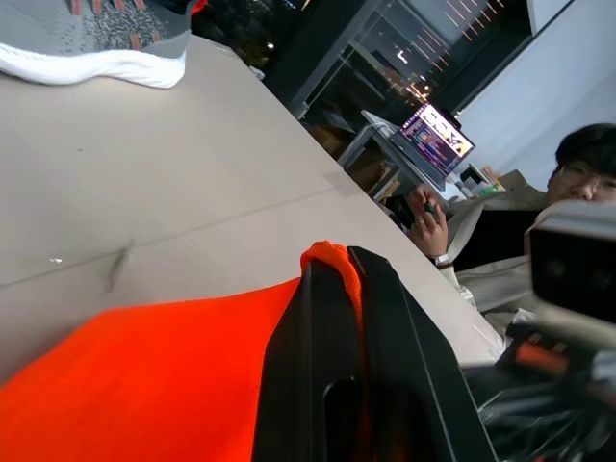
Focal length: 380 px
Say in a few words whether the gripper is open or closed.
Closed, or nearly so
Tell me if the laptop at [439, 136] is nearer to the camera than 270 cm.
yes
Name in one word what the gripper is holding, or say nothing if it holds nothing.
Cloth
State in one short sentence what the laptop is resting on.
The laptop is on a small table.
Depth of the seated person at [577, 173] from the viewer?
86.0 cm
